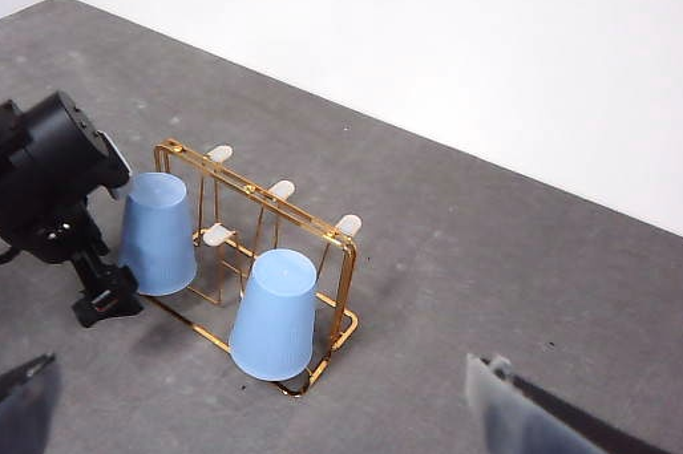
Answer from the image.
**Poking the cup rack at (221,236) so it moves away from the image's vertical centre line: left or right side?**
right

**Looking at this photo's reflection in a mirror, which side of the picture is the cup rack at (221,236) on, right or left?**
right

